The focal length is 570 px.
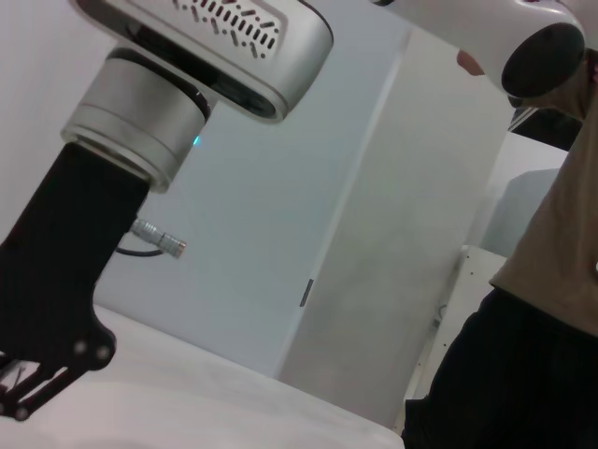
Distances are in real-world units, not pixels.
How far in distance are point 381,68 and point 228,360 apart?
0.475m

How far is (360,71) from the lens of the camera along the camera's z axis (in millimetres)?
818

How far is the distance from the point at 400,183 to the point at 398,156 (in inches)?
3.12

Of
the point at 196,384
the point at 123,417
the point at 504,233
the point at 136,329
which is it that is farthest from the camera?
the point at 504,233

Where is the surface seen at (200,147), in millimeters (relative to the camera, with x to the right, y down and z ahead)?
(-138, -119, 850)

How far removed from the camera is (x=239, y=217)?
84.0 centimetres

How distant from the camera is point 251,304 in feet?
2.742

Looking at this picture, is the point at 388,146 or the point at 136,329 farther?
the point at 388,146

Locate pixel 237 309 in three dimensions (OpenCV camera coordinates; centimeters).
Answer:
(-8.1, 12.1, 83.7)

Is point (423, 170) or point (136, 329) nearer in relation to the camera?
point (136, 329)

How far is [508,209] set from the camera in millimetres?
2869

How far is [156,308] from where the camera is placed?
0.849m

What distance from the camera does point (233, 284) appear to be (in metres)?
0.839

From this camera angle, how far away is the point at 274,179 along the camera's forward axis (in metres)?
0.835

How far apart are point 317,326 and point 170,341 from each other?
95.4 cm

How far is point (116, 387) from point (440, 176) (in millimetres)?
1301

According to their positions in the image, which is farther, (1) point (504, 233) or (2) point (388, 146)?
(1) point (504, 233)

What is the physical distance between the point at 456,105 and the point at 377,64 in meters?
0.917

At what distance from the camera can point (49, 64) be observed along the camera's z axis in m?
0.722

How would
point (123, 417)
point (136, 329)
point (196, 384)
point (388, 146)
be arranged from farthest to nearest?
point (388, 146), point (136, 329), point (196, 384), point (123, 417)

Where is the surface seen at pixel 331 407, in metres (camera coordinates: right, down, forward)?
(0.053, 0.249, 0.788)

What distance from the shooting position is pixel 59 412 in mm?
465

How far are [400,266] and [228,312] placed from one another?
0.967 meters
